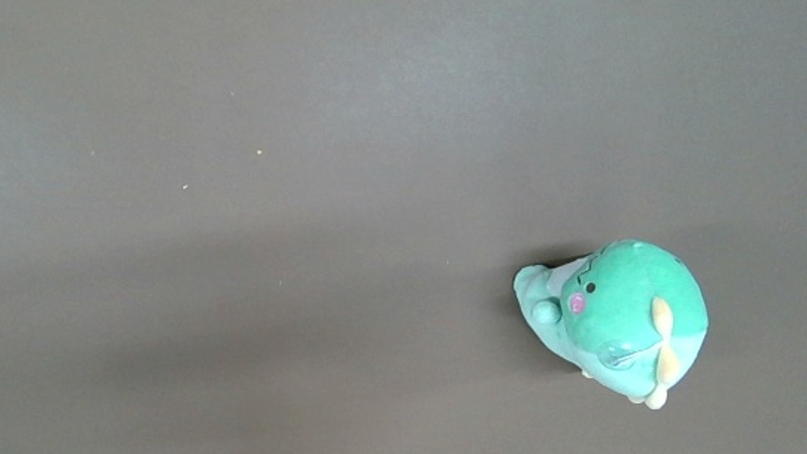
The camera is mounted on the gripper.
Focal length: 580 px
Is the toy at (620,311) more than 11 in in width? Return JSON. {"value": false}
